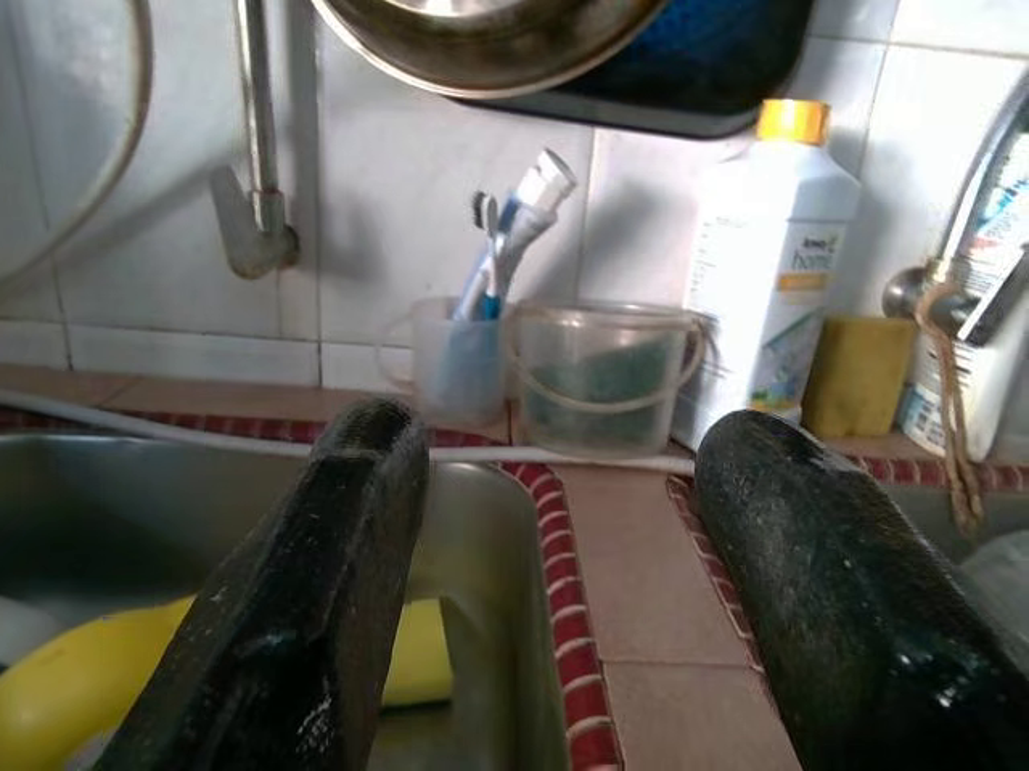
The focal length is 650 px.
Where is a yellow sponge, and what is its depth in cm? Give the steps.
Location: (859, 370)
Edge pixels: (841, 436), (873, 318)
Apparent size = sqrt((873 - 841)**2 + (436 - 318)**2) = 122 px
Physical size ~ 9.2 cm
Depth = focal length * physical size / apparent size = 650 * 9.2 / 122 = 49.0 cm
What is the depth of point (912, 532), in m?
0.067
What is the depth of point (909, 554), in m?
0.064
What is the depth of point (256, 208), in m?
0.419
